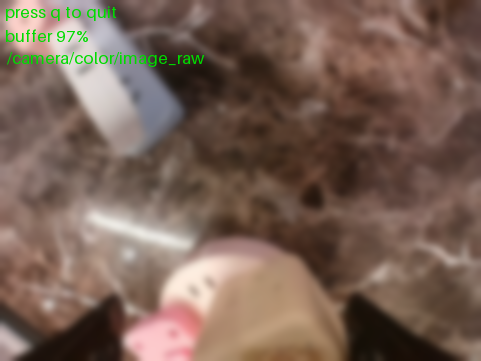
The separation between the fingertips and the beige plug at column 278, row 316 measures 20 mm.
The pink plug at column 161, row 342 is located 79 mm from the end effector's fingertips.
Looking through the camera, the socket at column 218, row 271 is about 139 mm away.
